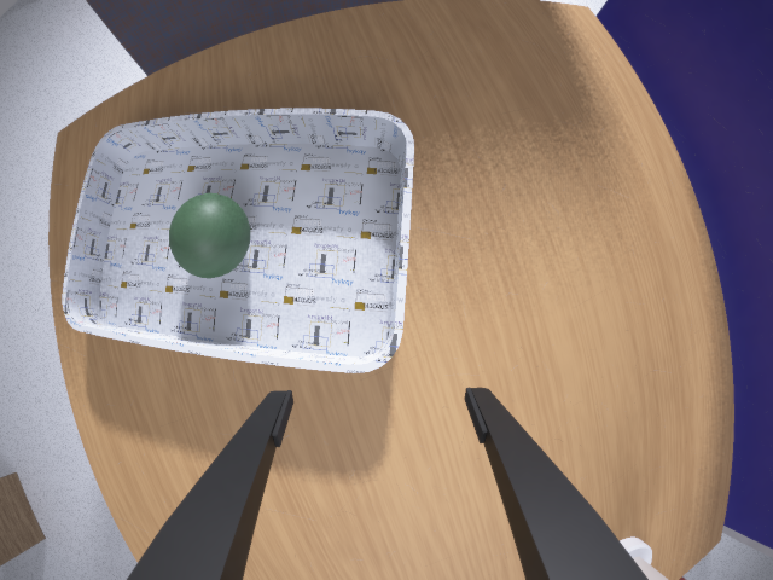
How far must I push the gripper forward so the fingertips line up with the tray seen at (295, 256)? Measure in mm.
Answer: 136 mm.
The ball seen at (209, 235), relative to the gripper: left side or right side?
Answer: Left.
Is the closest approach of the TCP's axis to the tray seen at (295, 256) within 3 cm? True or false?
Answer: False.
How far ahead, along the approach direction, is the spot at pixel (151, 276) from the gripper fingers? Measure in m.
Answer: 0.129 m.
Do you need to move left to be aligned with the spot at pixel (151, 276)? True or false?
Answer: True.
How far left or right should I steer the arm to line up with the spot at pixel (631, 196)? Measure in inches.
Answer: 9.4 in right.
